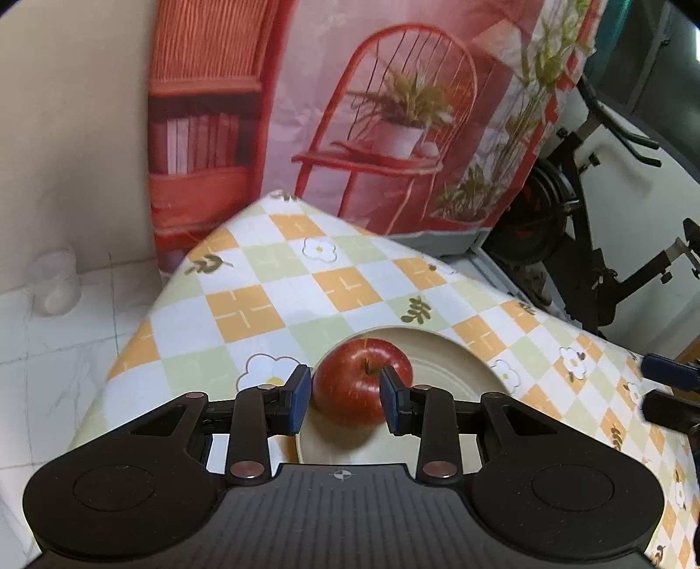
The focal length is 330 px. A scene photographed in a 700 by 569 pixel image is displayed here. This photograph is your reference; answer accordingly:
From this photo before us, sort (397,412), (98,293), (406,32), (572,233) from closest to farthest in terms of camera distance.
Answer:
(397,412) → (406,32) → (98,293) → (572,233)

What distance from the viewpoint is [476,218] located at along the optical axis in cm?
113.2

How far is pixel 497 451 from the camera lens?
6.7 centimetres

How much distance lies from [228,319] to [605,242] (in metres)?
1.57

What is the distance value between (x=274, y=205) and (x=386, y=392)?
33.9 centimetres

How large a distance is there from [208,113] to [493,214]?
110.3 cm

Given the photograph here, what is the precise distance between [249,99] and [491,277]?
47.77 inches

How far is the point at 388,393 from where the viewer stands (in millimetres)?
122

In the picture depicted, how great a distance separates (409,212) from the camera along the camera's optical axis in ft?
3.04

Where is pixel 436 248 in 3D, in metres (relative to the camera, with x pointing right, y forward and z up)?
(0.345, 1.172, 0.175)

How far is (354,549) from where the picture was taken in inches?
1.57

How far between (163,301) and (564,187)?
1.35 meters

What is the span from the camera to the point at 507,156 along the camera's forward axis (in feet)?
3.08

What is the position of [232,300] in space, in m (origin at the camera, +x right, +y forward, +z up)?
(-0.099, 0.282, -0.004)

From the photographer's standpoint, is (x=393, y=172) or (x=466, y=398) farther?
(x=393, y=172)

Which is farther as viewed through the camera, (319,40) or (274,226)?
(319,40)

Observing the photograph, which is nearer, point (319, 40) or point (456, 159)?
point (319, 40)

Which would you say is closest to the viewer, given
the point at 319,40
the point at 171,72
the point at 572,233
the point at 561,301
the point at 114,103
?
the point at 171,72

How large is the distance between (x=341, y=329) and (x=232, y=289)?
107mm

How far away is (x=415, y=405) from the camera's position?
0.11 meters

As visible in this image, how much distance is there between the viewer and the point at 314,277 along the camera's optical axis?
33.5 centimetres

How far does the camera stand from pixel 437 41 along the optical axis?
0.52 m

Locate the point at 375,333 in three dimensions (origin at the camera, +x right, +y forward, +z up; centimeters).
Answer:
(2.6, 27.1, -3.1)
